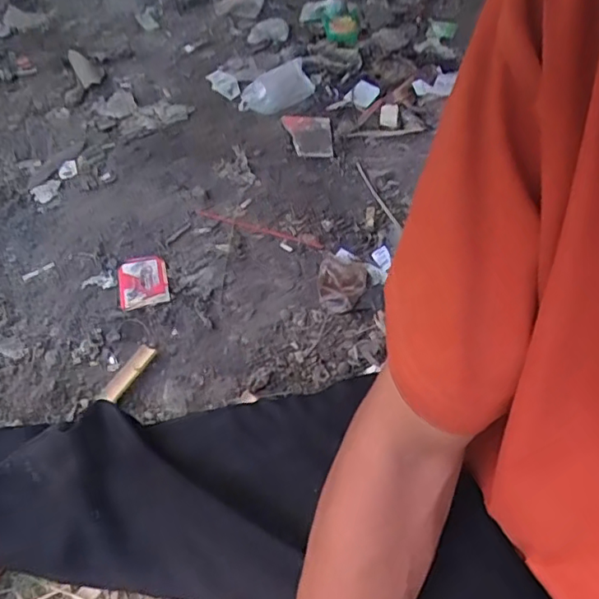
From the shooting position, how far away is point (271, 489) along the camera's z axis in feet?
1.437

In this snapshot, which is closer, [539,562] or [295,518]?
[539,562]

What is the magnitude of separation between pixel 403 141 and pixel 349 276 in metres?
0.387

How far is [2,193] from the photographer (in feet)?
3.692

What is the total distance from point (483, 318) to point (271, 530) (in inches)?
9.92

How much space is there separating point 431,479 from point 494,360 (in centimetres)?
9.8

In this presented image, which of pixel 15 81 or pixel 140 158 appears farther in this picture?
pixel 15 81

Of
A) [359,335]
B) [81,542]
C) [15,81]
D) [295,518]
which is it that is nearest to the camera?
[295,518]

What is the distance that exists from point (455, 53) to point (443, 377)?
1.324 m

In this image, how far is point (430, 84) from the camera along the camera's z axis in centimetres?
130.5

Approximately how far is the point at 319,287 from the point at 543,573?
0.670 m

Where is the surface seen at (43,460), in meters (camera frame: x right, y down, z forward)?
(-0.243, 0.152, 0.549)

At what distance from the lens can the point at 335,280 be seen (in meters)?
0.961

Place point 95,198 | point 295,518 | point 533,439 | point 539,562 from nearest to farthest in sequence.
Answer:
point 533,439, point 539,562, point 295,518, point 95,198

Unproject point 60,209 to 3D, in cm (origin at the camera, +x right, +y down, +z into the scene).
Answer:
(-44.2, -16.7, 107.3)

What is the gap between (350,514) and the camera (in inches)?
12.81

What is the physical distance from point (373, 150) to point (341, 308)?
413mm

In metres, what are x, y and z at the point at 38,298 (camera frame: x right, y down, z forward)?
(-0.421, -0.002, 0.934)

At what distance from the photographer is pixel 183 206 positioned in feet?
3.498

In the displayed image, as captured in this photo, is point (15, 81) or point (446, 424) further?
point (15, 81)

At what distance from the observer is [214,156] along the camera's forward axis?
114.7 cm

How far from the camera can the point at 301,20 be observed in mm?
1445

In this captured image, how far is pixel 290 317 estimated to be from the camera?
92.0 cm
